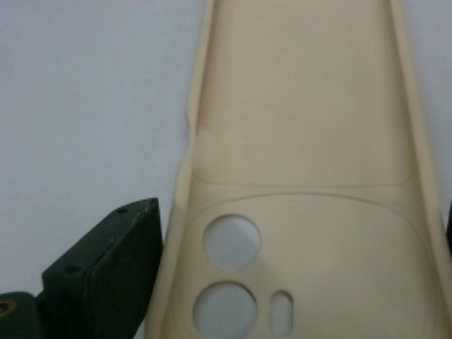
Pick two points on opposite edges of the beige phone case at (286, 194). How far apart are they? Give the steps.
True size: about 7.3 cm
Edges: (174, 194), (438, 194)
Size in the image = 438 - 174 = 264 px
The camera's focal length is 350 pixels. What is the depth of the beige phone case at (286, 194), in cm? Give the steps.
Distance = focal length * true size / size in the image = 350 * 7.3 / 264 = 9.7 cm
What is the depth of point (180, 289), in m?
0.090
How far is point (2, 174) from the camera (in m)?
0.128
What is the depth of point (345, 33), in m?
0.144
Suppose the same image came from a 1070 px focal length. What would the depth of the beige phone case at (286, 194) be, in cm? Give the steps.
Distance = focal length * true size / size in the image = 1070 * 7.3 / 264 = 29.6 cm
